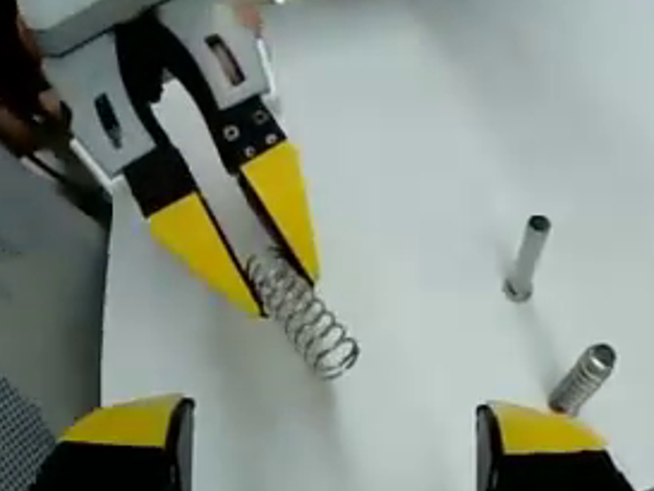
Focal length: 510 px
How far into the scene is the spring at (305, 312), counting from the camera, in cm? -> roughly 17.0 cm
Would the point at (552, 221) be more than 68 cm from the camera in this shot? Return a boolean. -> false
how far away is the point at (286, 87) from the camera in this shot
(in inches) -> roughly 16.0 in
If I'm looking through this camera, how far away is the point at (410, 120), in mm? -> roughly 364 mm
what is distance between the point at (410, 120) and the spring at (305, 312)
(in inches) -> roughly 9.3 in
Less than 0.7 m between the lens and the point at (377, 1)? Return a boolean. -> true
